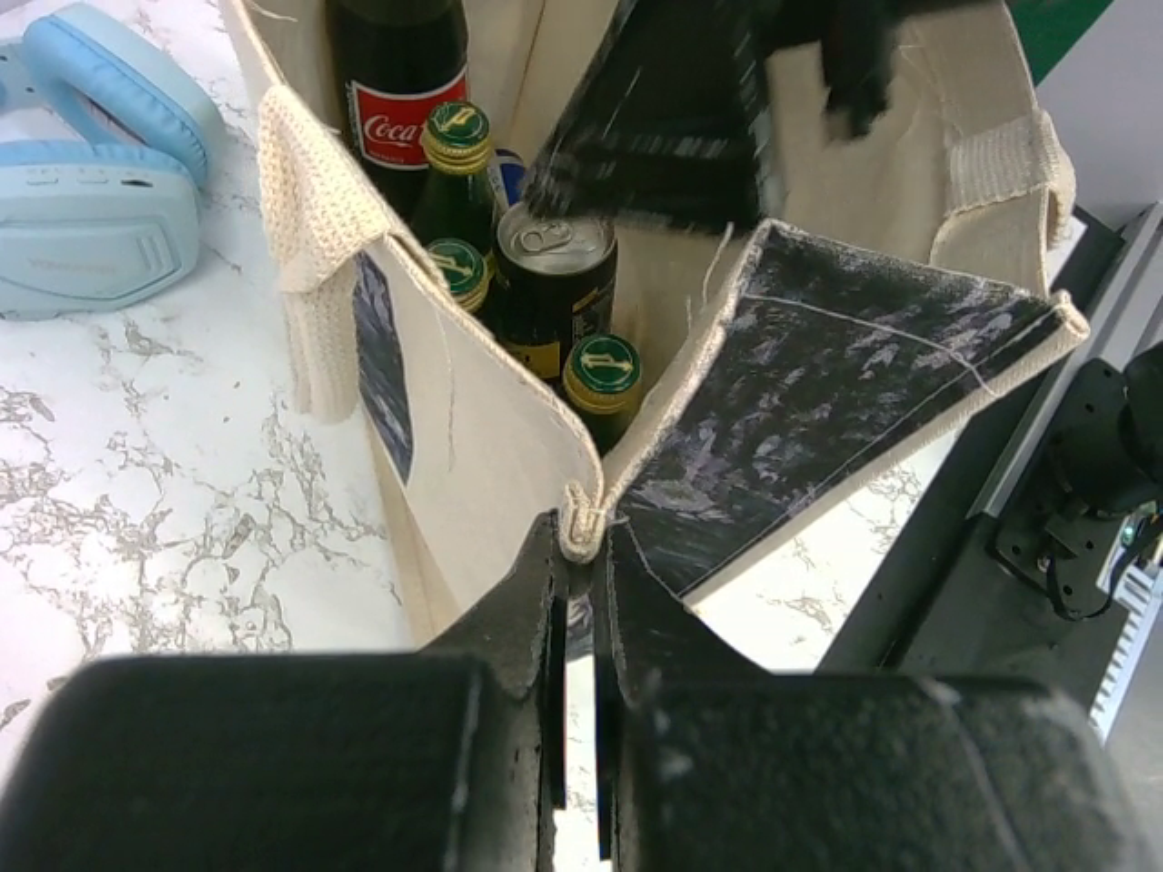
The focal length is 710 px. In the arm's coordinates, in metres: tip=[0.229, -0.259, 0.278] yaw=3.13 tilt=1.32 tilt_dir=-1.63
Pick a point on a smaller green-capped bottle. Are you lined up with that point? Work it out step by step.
Smaller green-capped bottle: at (458, 258)
Where the gripper would land, going straight down: (584, 527)
Error right in the picture ≈ -0.036 m
Error up in the picture ≈ 0.126 m
Picture right, in the arm's axes = (cos(yaw), sin(yaw)) = (cos(3.13), sin(3.13)) = (-1.000, 0.012)
Picture up, in the arm's axes = (-sin(yaw), cos(yaw)) = (-0.012, -1.000)
Move = error right × picture right + error up × picture up = -0.036 × (-1.000, 0.012) + 0.126 × (-0.012, -1.000) = (0.034, -0.126) m
New position = tip + move = (0.229, -0.259) + (0.034, -0.126) = (0.263, -0.385) m
Distance to move = √(0.034² + (-0.126)²) = 0.131 m
Lined up (within 0.02 m)? 0.131 ≥ 0.02, so no
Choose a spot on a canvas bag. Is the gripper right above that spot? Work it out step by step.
Canvas bag: at (958, 182)
Where the gripper would land, going straight down: (584, 527)
Error right in the picture ≈ 0.109 m
Error up in the picture ≈ 0.108 m
Picture right, in the arm's axes = (cos(yaw), sin(yaw)) = (cos(3.13), sin(3.13)) = (-1.000, 0.012)
Picture up, in the arm's axes = (-sin(yaw), cos(yaw)) = (-0.012, -1.000)
Move = error right × picture right + error up × picture up = 0.109 × (-1.000, 0.012) + 0.108 × (-0.012, -1.000) = (-0.110, -0.107) m
New position = tip + move = (0.229, -0.259) + (-0.110, -0.107) = (0.119, -0.366) m
Distance to move = √((-0.110)² + (-0.107)²) = 0.153 m
Lined up (within 0.02 m)? 0.153 ≥ 0.02, so no
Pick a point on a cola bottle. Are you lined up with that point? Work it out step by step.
Cola bottle: at (397, 49)
Where the gripper would land, going straight down: (584, 527)
Error right in the picture ≈ -0.070 m
Error up in the picture ≈ 0.227 m
Picture right, in the arm's axes = (cos(yaw), sin(yaw)) = (cos(3.13), sin(3.13)) = (-1.000, 0.012)
Picture up, in the arm's axes = (-sin(yaw), cos(yaw)) = (-0.012, -1.000)
Move = error right × picture right + error up × picture up = -0.070 × (-1.000, 0.012) + 0.227 × (-0.012, -1.000) = (0.067, -0.228) m
New position = tip + move = (0.229, -0.259) + (0.067, -0.228) = (0.296, -0.487) m
Distance to move = √(0.067² + (-0.228)²) = 0.238 m
Lined up (within 0.02 m)? 0.238 ≥ 0.02, so no
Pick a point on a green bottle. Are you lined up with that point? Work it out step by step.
Green bottle: at (458, 200)
Where the gripper would land, going straight down: (584, 527)
Error right in the picture ≈ -0.041 m
Error up in the picture ≈ 0.180 m
Picture right, in the arm's axes = (cos(yaw), sin(yaw)) = (cos(3.13), sin(3.13)) = (-1.000, 0.012)
Picture up, in the arm's axes = (-sin(yaw), cos(yaw)) = (-0.012, -1.000)
Move = error right × picture right + error up × picture up = -0.041 × (-1.000, 0.012) + 0.180 × (-0.012, -1.000) = (0.039, -0.180) m
New position = tip + move = (0.229, -0.259) + (0.039, -0.180) = (0.268, -0.439) m
Distance to move = √(0.039² + (-0.180)²) = 0.184 m
Lined up (within 0.02 m)? 0.184 ≥ 0.02, so no
